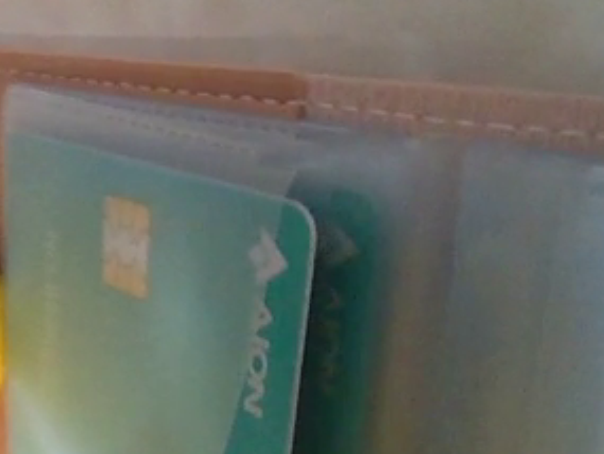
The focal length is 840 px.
Where along the depth axis is the spot at pixel (255, 325), counting from the camera?
The camera is 8.3 cm from the spot at pixel (255, 325).
What depth does the camera see the spot at pixel (575, 75) at?
It's roughly 8.1 cm from the lens.
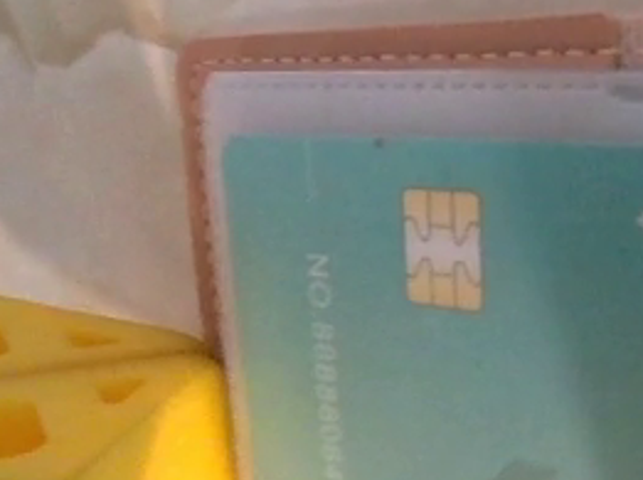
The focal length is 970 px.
Where along the depth axis is the spot at pixel (188, 345), counting from the camera?
The camera is 11.9 cm from the spot at pixel (188, 345).
What depth does the camera see the spot at pixel (168, 476) at?
It's roughly 10.4 cm from the lens.
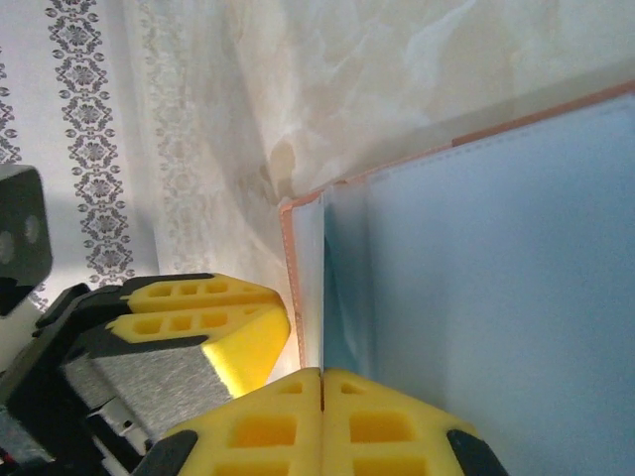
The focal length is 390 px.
Where along the depth axis is the spot at pixel (389, 147), counting from the camera?
The camera is 10.8 cm from the spot at pixel (389, 147).
What depth does the camera see the spot at pixel (70, 430) at?
It's roughly 12.7 cm from the lens.
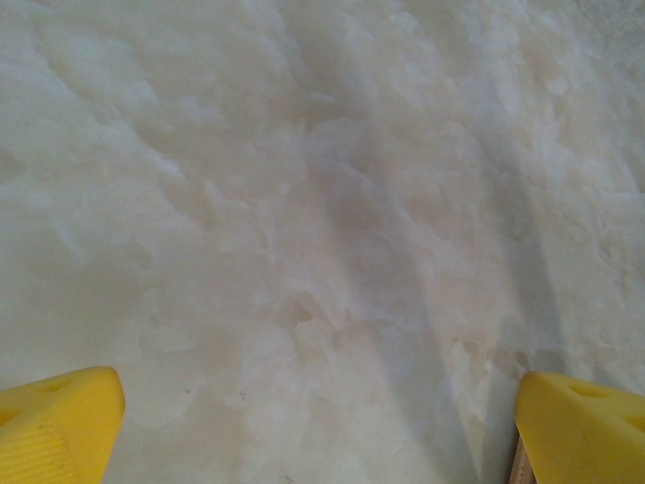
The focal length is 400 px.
Where along the depth axis is the spot at pixel (374, 212), counting from the camera?
The camera is 19.8 cm from the spot at pixel (374, 212).
What depth does the camera see the spot at pixel (217, 207) at?
It's roughly 16.6 cm from the lens.
